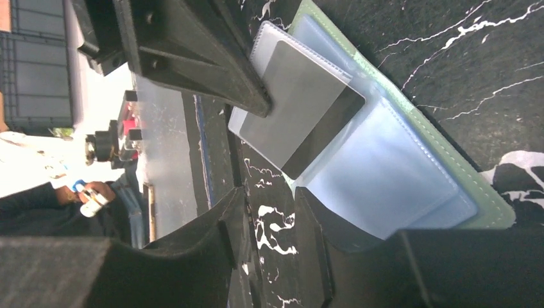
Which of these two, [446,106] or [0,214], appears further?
[0,214]

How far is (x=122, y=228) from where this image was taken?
3.353 feet

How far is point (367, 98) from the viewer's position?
0.146 metres

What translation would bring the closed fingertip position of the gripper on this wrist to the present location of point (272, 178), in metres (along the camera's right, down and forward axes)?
(0.002, -0.002, 0.081)

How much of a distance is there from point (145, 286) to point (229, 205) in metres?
0.067

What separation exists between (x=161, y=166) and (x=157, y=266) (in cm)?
54.6

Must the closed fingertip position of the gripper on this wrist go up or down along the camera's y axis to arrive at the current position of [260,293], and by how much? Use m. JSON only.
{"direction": "down", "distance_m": 0.112}

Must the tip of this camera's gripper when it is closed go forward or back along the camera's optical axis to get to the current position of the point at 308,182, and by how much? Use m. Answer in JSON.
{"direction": "forward", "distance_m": 0.042}

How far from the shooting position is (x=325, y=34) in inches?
6.65

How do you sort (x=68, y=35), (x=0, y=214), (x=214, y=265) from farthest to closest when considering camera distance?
1. (x=68, y=35)
2. (x=0, y=214)
3. (x=214, y=265)

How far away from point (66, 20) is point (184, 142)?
2314 mm

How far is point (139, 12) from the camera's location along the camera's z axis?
0.444ft

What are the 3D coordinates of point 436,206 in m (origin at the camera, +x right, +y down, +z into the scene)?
(0.073, 0.022, 0.123)

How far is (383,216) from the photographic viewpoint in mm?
145

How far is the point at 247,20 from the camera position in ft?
0.812

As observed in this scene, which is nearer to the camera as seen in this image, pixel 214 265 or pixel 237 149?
pixel 214 265

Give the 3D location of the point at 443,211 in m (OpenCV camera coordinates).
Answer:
(0.075, 0.024, 0.120)

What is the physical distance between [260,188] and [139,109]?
0.604m

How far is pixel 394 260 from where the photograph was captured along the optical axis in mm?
40

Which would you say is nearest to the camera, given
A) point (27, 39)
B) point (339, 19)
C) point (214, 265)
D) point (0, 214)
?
point (214, 265)

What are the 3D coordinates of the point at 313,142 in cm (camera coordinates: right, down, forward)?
(2.5, -0.9, 17.2)

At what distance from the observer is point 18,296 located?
0.030 meters

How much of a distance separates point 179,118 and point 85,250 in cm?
42.3

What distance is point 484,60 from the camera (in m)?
0.105

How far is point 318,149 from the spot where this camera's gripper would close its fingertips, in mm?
46

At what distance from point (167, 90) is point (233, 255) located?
16.93 inches

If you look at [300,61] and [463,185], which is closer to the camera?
[463,185]
